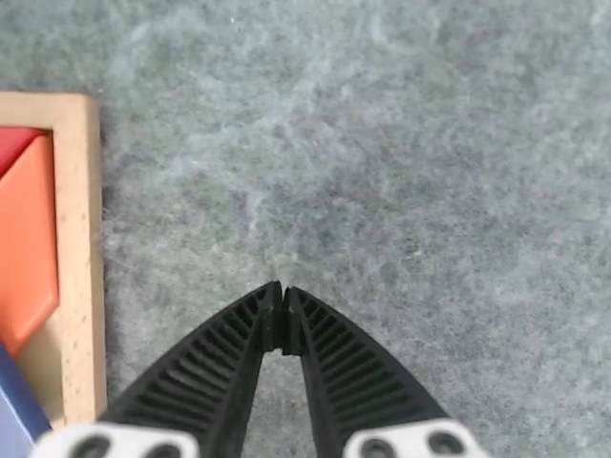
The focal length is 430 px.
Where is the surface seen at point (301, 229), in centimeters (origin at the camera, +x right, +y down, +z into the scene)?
(0.0, 0.2, 13.9)

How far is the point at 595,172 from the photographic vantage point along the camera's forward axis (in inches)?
5.48

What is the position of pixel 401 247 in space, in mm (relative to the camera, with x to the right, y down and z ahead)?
(33, 8, 141)

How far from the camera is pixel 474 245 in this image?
141mm

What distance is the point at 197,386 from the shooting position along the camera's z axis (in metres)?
0.09

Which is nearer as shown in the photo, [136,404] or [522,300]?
[136,404]

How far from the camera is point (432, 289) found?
0.14m

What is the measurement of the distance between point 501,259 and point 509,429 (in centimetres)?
5.8

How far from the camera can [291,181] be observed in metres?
0.14

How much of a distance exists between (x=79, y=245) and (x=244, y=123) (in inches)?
2.41

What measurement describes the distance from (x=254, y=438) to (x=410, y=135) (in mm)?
111

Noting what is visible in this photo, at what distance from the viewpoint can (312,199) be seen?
0.14 metres

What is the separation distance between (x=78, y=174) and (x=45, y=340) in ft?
0.18

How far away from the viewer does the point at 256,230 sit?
0.14 meters

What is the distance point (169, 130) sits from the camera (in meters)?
0.14

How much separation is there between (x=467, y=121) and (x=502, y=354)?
77 mm

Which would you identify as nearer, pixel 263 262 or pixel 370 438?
pixel 370 438

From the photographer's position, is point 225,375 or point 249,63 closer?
point 225,375

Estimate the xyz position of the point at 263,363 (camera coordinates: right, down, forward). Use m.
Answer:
(-0.012, 0.046, 0.142)

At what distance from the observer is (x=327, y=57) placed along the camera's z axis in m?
0.13

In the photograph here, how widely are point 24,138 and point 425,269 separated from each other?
12.7cm
